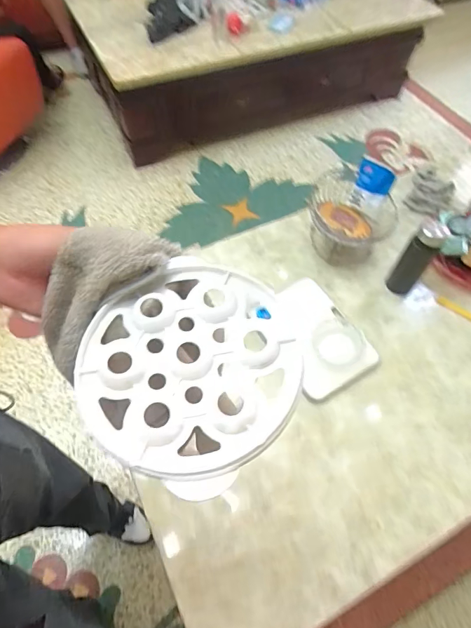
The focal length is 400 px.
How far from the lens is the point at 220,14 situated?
179.3 centimetres

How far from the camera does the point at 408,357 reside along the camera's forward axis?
3.348 feet

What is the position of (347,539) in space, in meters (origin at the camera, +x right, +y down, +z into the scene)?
(0.222, 0.446, 0.800)

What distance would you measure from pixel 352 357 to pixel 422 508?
34.4 cm

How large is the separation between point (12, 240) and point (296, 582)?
77.8cm

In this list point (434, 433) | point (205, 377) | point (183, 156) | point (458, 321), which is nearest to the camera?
point (205, 377)

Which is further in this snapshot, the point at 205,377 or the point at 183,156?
the point at 183,156

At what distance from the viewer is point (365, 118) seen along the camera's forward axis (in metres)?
2.552

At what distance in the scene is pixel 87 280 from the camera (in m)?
0.276

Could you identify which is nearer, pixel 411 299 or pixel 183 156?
pixel 411 299

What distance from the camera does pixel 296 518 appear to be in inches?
32.23

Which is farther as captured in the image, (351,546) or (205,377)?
(351,546)

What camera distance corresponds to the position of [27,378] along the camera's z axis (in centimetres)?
147.2

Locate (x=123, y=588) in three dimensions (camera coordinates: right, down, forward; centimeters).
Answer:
(-32.1, 78.6, 115.2)

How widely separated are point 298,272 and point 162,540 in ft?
2.450

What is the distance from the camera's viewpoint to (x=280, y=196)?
81.68 inches

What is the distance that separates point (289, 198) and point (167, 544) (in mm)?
1710

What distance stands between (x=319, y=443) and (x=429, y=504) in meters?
0.250

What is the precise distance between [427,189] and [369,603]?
124.9 centimetres

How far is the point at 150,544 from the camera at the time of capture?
1.203 m

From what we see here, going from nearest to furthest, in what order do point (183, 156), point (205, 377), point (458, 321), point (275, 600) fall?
point (205, 377) < point (275, 600) < point (458, 321) < point (183, 156)

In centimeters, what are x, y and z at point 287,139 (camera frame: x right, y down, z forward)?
(30.1, -102.5, 230.7)

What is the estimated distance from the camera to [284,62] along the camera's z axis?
6.286 feet
